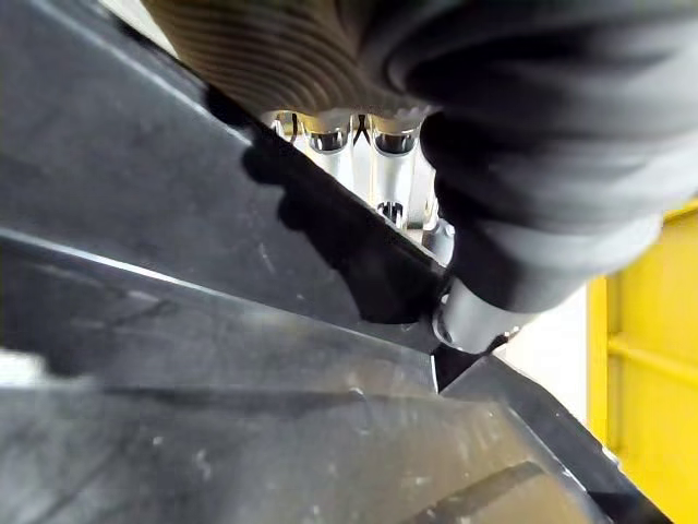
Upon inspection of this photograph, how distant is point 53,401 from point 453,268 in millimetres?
87

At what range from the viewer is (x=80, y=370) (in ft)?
0.231

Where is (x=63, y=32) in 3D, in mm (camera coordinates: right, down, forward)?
(-52, -44, 60)

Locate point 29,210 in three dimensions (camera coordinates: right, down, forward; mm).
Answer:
(-71, -16, 74)

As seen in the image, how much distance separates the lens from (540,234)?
0.204 feet

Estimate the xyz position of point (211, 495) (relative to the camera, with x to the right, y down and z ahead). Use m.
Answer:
(-0.031, 0.045, 0.073)

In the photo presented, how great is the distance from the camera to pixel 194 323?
0.092m

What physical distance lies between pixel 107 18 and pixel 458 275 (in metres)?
0.088

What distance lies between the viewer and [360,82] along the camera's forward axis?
0.081 meters

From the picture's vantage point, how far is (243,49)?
7.6cm

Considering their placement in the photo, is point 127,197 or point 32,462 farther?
point 127,197

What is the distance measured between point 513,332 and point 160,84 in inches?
3.96

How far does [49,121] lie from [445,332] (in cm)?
10.5

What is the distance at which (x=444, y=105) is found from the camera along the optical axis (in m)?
0.058

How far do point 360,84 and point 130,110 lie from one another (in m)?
0.051

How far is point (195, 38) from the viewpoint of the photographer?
76mm

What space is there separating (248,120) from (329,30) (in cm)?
2.7

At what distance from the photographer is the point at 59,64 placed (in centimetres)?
6.3

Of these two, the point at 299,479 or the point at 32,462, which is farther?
the point at 299,479

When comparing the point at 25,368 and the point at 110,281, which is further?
the point at 110,281

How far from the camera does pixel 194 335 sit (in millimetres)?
91
